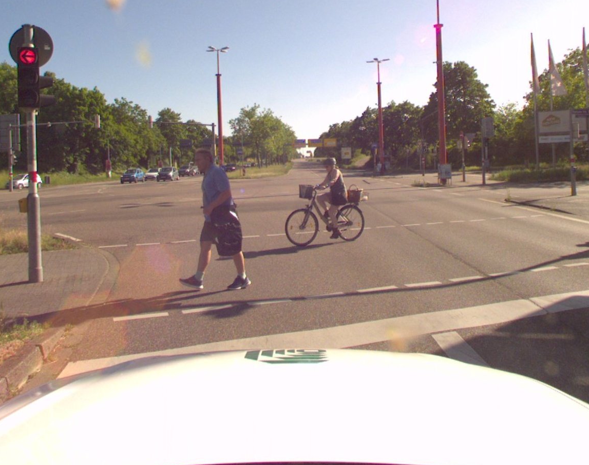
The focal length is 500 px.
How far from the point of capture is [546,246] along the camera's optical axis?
9.18m

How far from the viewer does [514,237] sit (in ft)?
33.3

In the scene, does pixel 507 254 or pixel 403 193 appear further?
pixel 403 193

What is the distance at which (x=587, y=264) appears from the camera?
7.52 meters

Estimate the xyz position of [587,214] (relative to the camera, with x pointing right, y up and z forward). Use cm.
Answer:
(802, 56, 1401)

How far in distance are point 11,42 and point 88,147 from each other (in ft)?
251

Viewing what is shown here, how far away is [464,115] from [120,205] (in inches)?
2186

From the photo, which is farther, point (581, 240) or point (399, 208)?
point (399, 208)

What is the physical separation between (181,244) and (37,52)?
461 centimetres

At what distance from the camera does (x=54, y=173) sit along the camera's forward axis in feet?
206

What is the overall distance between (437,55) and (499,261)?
2653 centimetres

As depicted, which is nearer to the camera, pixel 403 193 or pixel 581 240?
pixel 581 240

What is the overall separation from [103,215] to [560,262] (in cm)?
1296

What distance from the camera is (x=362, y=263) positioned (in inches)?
311

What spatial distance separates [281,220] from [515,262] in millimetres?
6731

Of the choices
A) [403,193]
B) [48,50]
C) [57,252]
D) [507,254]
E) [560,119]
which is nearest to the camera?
[48,50]

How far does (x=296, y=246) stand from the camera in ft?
31.9

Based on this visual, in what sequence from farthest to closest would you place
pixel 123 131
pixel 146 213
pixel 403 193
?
pixel 123 131 → pixel 403 193 → pixel 146 213

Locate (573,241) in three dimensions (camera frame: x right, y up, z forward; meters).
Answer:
(5.20, -0.12, 9.61)

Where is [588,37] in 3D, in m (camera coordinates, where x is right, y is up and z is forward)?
(19.81, 13.04, 32.71)

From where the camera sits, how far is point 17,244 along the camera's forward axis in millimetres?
9713

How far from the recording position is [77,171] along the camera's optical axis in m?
67.2

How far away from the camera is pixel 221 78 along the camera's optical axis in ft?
153
